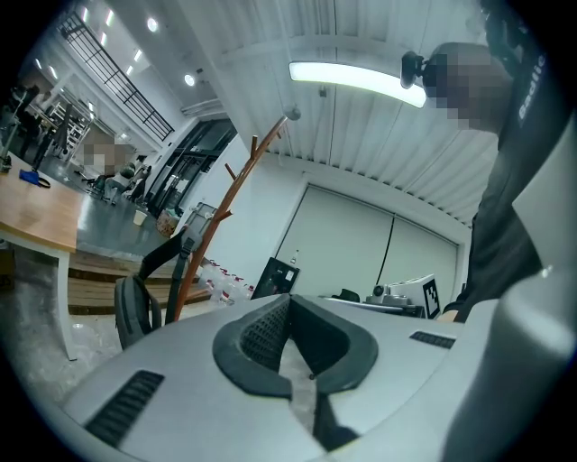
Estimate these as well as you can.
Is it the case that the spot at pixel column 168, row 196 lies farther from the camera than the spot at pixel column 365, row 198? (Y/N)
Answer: Y
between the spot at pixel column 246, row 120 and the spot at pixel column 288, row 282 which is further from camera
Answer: The spot at pixel column 246, row 120
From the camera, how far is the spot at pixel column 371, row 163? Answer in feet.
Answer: 6.0 ft
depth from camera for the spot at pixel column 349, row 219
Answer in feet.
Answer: 7.5 ft
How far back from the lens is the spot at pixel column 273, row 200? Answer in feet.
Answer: 8.0 ft
